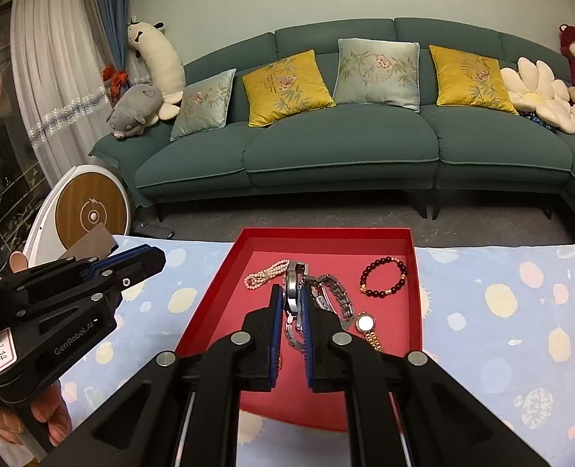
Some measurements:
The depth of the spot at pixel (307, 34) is 1.05 meters.
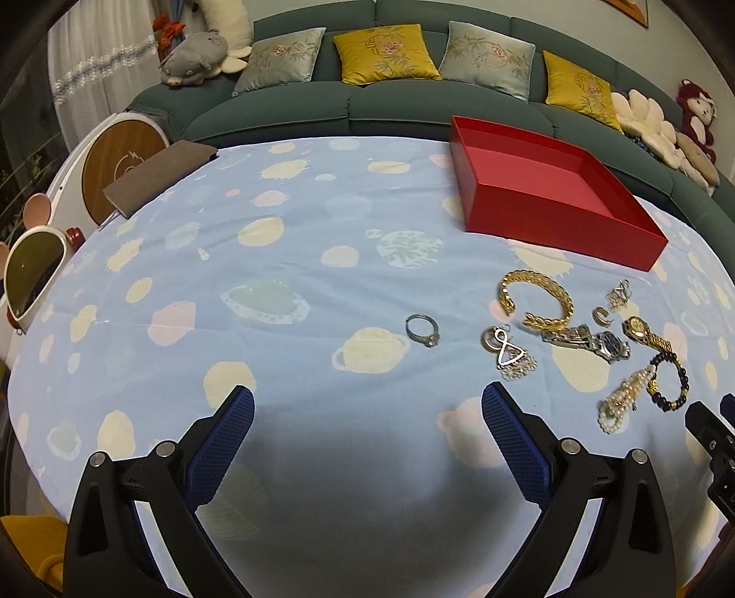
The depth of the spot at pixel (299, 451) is 0.13 meters.
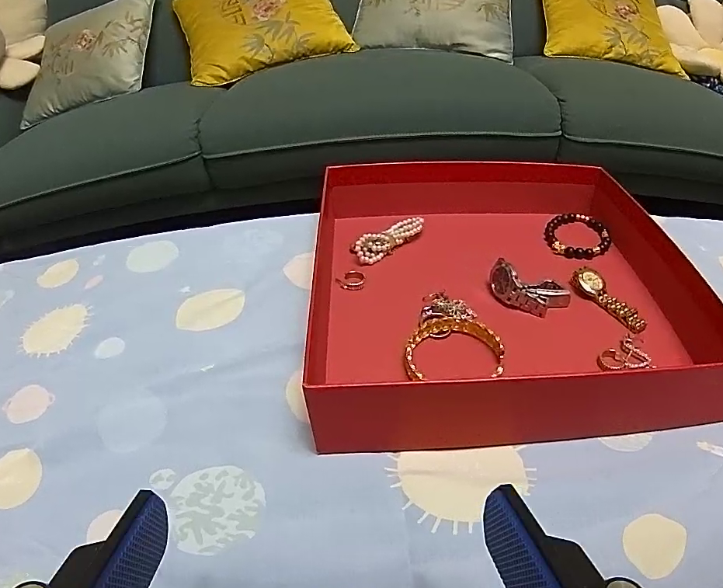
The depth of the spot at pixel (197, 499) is 0.20 meters.
